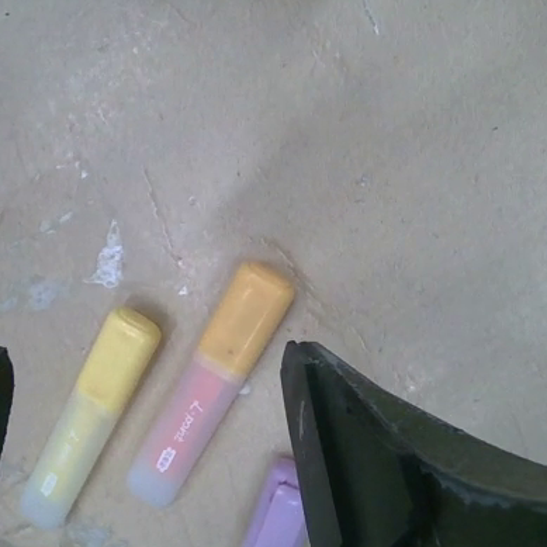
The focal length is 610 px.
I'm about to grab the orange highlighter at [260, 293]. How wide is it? roughly 2.1 centimetres
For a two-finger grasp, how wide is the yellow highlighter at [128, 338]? Just about 2.2 centimetres.
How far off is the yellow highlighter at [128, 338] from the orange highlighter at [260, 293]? Close to 5.8 centimetres.
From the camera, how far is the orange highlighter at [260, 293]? I'd estimate 22.6 centimetres.
